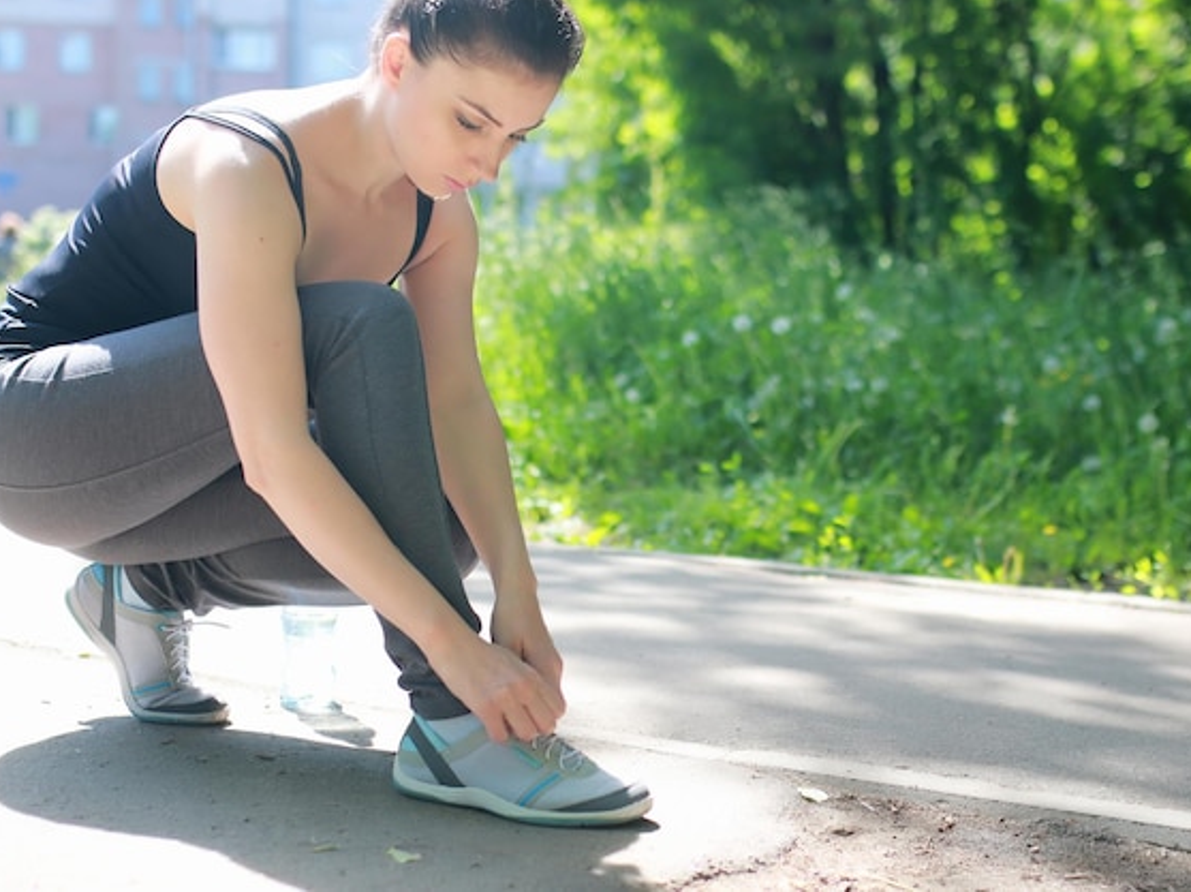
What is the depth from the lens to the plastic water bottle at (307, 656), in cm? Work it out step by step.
Opposite edges: (307, 607), (311, 717)
Real size across the view ~ 17.7 cm
Apparent size = sqrt((311 - 307)**2 + (717 - 607)**2) = 110 px
Focal length ~ 1780 px
Depth = focal length * real size / apparent size = 1780 * 17.7 / 110 = 286.4 cm
